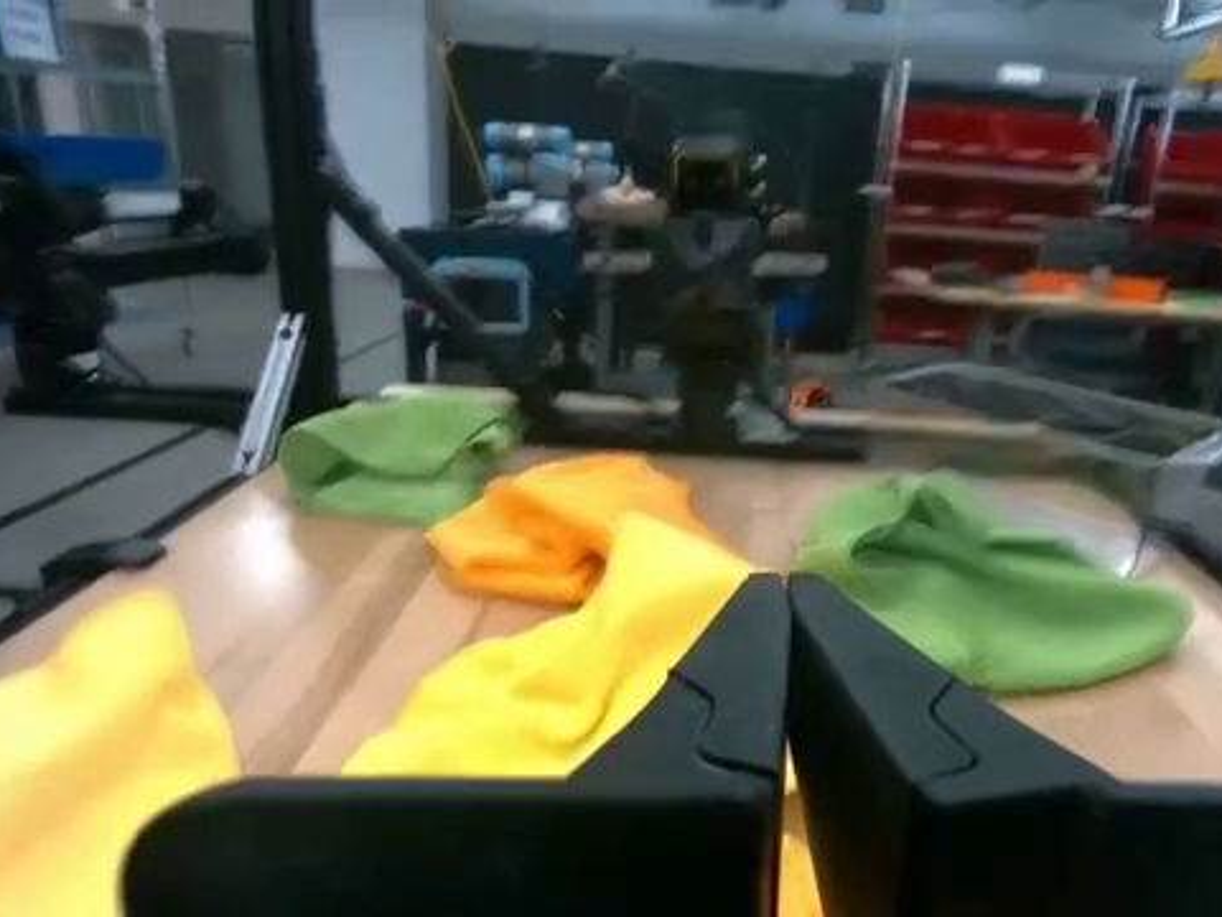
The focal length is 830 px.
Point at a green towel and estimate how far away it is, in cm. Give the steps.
Pixel: (989, 594)
Edge pixels: (825, 506), (1131, 669)
Span in the image = √((1131 - 825)² + (669 - 506)²) = 347 px
Physical span ≈ 20.0 cm
Depth = focal length · physical span / span in the image = 830 · 20.0 / 347 = 47.8 cm
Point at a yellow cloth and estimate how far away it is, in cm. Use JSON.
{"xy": [42, 760], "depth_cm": 26.9}
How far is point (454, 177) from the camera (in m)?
4.456
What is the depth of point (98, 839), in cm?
27.2
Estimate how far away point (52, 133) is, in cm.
353.1
